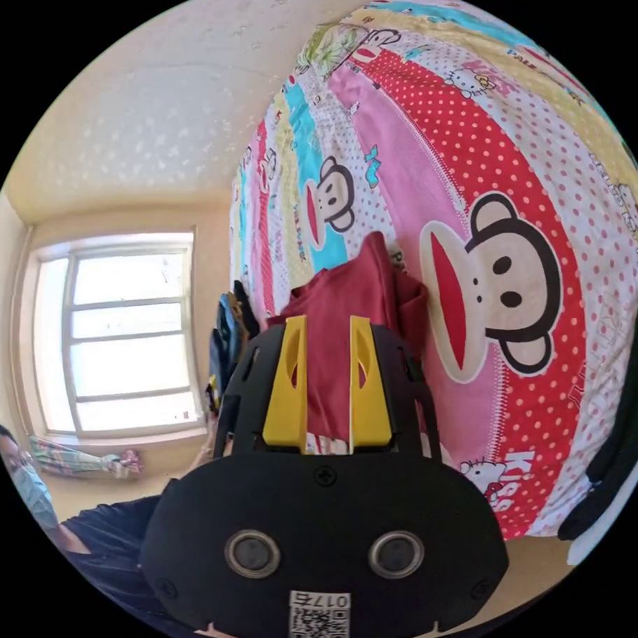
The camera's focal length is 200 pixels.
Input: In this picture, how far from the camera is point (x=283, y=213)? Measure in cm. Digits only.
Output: 59.4
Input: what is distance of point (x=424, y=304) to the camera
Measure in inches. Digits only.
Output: 10.0
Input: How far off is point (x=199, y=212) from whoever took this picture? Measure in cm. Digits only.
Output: 151.2
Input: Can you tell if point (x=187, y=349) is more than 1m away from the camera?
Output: Yep.
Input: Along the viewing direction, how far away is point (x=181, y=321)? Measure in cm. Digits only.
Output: 157.8
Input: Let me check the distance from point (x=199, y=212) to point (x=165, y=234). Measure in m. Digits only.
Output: 0.387
